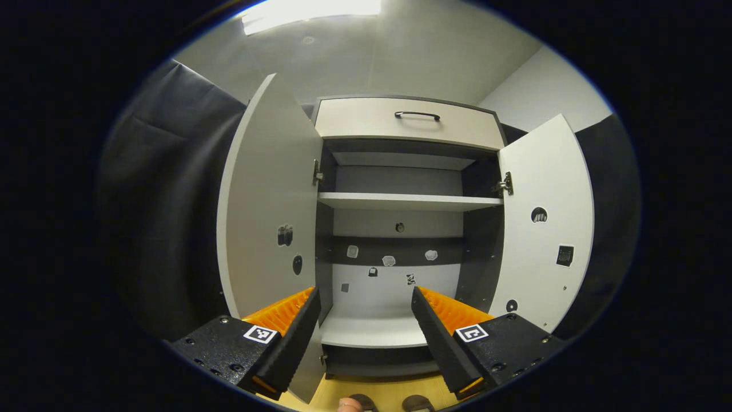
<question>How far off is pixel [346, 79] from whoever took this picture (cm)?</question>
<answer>Pixel [346, 79] sits about 132.5 cm away.</answer>
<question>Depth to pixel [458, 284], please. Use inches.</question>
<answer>I'd say 23.8 in.</answer>
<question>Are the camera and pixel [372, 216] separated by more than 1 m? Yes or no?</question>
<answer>No.</answer>
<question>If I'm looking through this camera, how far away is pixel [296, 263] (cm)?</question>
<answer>Maybe 31.0 cm.</answer>
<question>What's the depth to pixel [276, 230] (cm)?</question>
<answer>About 24.3 cm from the camera.</answer>
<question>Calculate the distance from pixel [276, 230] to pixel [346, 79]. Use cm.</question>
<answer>Roughly 178.7 cm.</answer>
